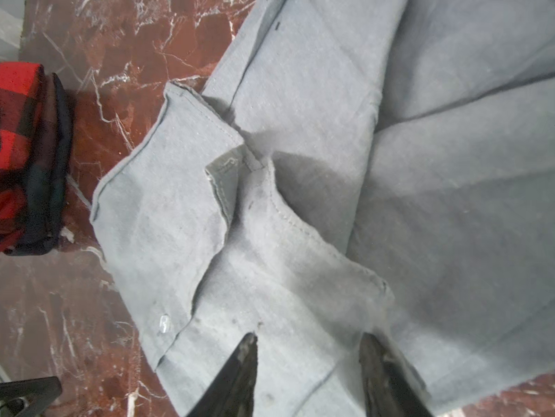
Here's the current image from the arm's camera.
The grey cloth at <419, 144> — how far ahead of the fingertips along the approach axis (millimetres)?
48 millimetres.
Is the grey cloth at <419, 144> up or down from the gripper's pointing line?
Up.
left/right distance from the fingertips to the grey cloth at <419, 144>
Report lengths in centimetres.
Right 5.4 centimetres.
